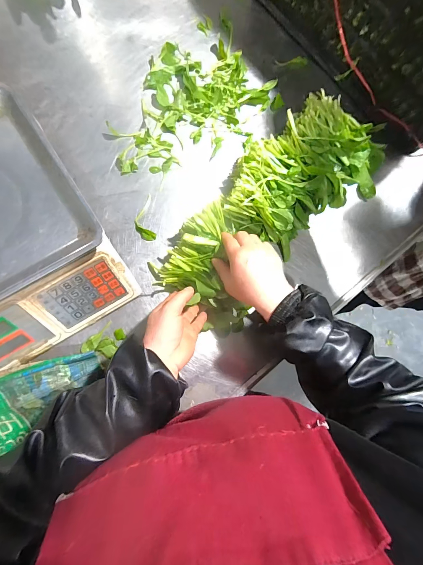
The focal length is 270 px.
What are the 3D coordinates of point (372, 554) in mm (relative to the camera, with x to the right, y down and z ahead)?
(92, 155, 152)

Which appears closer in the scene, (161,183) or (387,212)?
(161,183)

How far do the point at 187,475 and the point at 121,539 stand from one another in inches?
2.19

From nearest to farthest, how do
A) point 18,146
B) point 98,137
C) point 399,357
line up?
point 18,146 → point 98,137 → point 399,357

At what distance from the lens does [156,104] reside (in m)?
0.48

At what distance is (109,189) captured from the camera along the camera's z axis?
45.2 centimetres

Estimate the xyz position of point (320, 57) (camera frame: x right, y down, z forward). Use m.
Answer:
(0.220, -0.453, 0.537)

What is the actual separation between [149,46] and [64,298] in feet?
1.58

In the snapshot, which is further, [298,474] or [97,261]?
[97,261]

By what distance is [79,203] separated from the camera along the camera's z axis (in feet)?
1.08

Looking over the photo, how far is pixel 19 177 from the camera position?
0.35 metres

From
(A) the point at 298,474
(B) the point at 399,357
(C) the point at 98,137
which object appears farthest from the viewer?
(B) the point at 399,357

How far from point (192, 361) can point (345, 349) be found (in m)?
0.23

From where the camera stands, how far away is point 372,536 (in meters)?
0.16

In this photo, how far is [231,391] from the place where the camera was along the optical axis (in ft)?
1.42

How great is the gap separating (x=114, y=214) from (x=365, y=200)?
0.46 meters

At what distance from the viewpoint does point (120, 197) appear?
45.4 cm

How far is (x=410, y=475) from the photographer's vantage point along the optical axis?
6.99 inches

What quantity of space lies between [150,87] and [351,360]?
542mm

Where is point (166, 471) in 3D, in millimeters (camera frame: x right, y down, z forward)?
(-36, 151, 213)

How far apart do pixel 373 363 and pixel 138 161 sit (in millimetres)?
463

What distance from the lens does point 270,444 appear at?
219 mm

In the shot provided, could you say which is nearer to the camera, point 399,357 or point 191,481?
point 191,481
